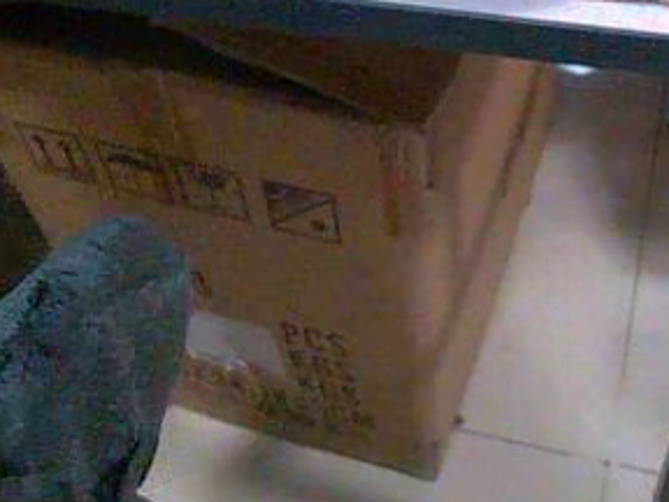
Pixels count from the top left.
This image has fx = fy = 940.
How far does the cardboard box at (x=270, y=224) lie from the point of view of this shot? About 62.9 cm
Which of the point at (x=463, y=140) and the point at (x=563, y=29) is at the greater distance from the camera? The point at (x=463, y=140)
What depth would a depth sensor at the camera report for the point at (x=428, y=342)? About 70.6 cm
